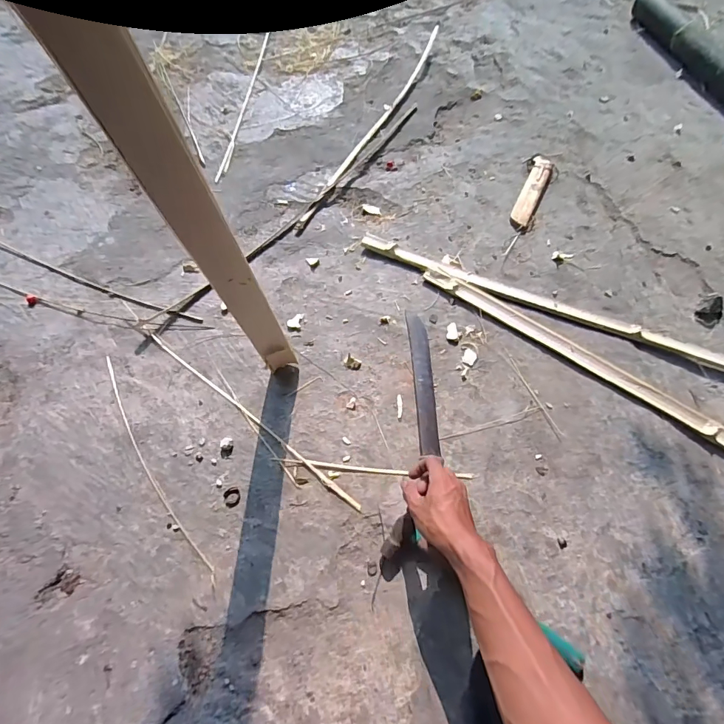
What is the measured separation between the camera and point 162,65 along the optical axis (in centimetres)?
125.5

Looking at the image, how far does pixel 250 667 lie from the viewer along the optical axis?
53.8cm

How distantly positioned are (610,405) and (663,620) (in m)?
0.324

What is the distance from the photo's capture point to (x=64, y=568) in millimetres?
565

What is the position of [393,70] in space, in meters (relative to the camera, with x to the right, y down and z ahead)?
(0.095, -0.879, 1.273)

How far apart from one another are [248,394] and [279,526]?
8.73 inches

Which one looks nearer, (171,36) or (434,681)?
(434,681)

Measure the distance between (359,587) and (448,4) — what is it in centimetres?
194.1

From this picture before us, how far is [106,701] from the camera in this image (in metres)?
0.500

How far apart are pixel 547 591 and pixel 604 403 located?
33.8cm

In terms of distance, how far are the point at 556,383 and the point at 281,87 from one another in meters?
1.097

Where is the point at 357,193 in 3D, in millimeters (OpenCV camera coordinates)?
(-11, -397, 997)

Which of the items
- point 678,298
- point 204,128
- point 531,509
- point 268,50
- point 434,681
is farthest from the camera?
point 268,50

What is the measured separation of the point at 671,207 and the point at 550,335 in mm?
564

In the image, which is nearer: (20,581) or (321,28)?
(20,581)

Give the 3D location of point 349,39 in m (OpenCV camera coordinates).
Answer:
(-0.042, -1.048, 1.372)

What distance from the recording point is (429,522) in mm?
503

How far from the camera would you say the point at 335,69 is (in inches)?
50.03

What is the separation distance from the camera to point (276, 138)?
1.091 meters

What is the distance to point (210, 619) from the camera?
1.810 ft

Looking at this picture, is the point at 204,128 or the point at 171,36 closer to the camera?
the point at 204,128

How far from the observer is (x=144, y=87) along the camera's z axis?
0.937 feet

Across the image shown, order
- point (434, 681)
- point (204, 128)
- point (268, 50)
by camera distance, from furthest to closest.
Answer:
point (268, 50) > point (204, 128) > point (434, 681)
